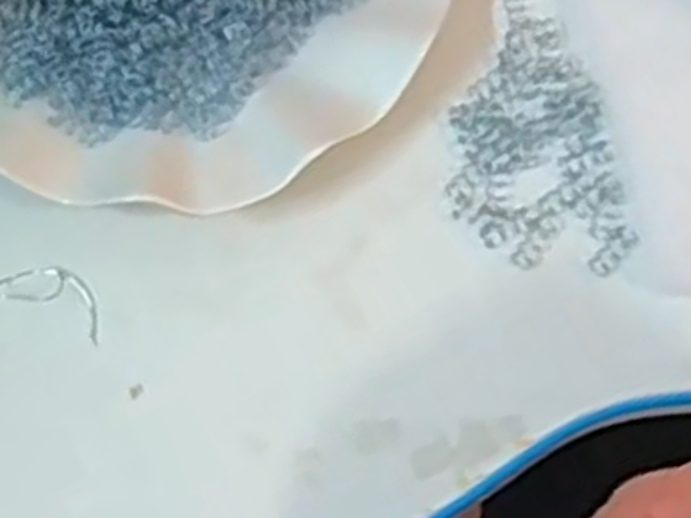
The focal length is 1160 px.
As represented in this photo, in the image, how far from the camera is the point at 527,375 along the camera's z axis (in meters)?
0.34

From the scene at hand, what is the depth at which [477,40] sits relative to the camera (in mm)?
369

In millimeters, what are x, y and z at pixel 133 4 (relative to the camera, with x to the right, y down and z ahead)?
(-65, -78, 346)

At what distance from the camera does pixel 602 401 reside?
33.5 cm

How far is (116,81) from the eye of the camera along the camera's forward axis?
13.45 inches

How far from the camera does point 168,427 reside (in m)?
0.32

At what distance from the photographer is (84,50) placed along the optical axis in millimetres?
342

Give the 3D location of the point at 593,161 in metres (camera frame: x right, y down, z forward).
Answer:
(0.073, -0.029, 0.355)

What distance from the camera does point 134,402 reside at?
0.32 m

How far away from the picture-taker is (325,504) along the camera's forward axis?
320 millimetres

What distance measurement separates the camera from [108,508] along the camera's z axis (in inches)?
12.35

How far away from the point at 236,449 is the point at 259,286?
4.7 centimetres

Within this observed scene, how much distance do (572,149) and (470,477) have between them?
0.340ft

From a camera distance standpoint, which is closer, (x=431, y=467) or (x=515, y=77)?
(x=431, y=467)

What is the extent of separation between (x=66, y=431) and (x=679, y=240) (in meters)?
0.18

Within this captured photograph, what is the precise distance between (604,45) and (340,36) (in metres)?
0.08

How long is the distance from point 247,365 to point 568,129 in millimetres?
121

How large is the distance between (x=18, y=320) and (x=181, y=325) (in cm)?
4.7

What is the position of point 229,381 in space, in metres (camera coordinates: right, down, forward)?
(-0.033, 0.034, 0.329)
